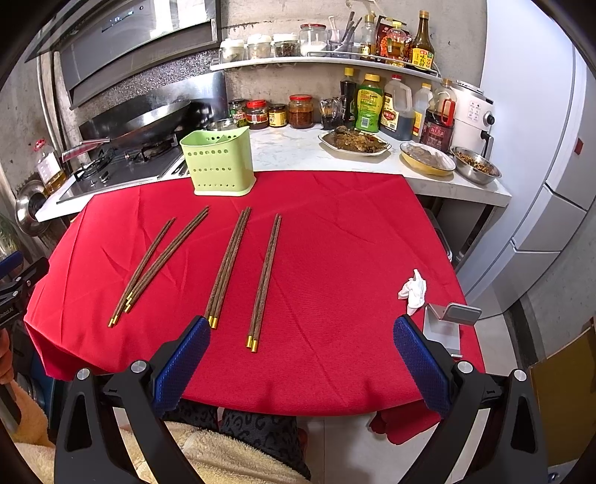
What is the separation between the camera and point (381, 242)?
385 mm

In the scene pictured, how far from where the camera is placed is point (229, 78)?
2.210ft

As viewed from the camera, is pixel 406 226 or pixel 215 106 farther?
pixel 215 106

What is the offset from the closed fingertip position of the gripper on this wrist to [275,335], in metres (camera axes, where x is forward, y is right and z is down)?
(0.152, -0.034, 0.067)

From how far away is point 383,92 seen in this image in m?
0.669

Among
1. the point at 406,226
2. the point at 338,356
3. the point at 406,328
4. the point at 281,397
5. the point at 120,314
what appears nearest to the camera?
the point at 406,328

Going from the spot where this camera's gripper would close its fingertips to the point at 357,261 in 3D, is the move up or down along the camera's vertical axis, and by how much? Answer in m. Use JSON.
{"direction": "up", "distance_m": 0.026}

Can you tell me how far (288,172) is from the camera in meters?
0.540

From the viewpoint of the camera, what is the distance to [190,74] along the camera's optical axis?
2.068 feet

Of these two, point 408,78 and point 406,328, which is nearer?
point 406,328

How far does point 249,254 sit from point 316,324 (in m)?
0.160

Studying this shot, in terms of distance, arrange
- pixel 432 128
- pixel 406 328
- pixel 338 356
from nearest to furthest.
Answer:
pixel 406 328 → pixel 338 356 → pixel 432 128

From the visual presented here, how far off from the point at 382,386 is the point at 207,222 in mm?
409

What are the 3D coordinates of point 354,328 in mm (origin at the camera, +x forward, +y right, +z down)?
(286, 70, 98)

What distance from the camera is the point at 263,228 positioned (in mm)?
409

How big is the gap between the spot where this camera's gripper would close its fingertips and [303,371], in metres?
0.160

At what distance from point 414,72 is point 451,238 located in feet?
2.561

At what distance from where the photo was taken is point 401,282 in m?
0.332

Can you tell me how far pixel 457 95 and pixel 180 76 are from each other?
1.050 meters

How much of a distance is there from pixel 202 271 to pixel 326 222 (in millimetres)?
235

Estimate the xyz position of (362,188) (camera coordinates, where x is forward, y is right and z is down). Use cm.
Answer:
(49.4, 14.0, -15.0)

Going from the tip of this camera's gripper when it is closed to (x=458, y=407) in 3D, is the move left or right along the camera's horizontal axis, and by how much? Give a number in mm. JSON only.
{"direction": "right", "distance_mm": 46}

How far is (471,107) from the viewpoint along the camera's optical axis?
1.663 feet

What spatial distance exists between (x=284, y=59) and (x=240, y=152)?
1.461ft

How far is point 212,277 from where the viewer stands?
33.9 cm

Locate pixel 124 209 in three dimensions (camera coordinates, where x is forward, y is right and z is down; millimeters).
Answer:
(472, -469, -121)

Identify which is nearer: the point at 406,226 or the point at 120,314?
the point at 120,314
